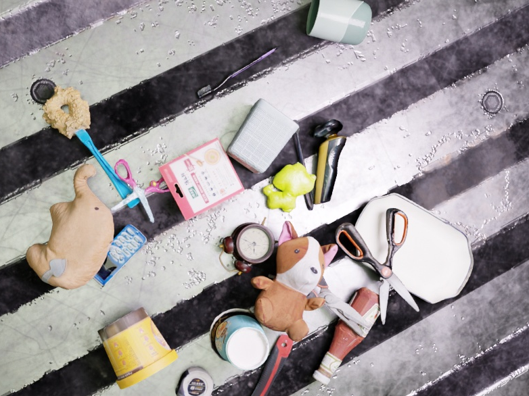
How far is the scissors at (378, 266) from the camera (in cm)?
120.3
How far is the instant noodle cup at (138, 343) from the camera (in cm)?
112.9
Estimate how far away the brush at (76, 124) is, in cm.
113.9
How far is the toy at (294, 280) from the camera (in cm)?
114.7
